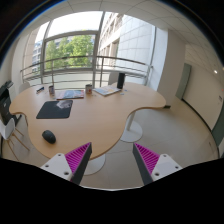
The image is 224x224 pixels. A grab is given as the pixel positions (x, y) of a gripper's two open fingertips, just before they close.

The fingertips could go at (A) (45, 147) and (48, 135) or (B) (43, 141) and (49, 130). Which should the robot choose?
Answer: B

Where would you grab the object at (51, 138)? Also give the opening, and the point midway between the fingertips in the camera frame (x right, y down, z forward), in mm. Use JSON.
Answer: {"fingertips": [[45, 142], [53, 132]], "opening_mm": 82, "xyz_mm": [-347, 142, 373]}

